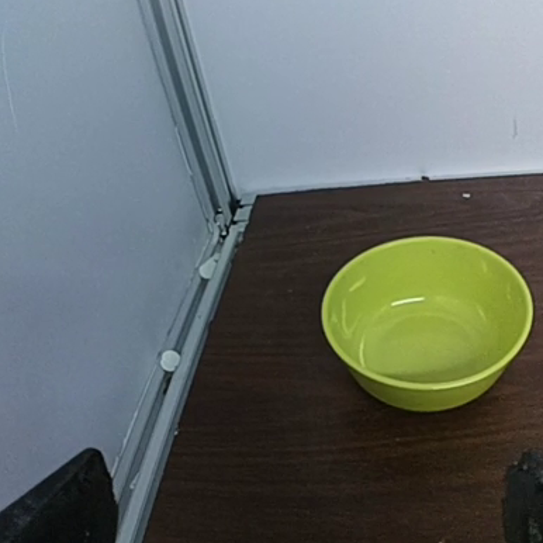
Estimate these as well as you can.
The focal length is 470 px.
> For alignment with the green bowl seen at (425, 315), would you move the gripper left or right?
right
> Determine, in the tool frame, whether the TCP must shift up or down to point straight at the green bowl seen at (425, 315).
down
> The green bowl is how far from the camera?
about 285 mm
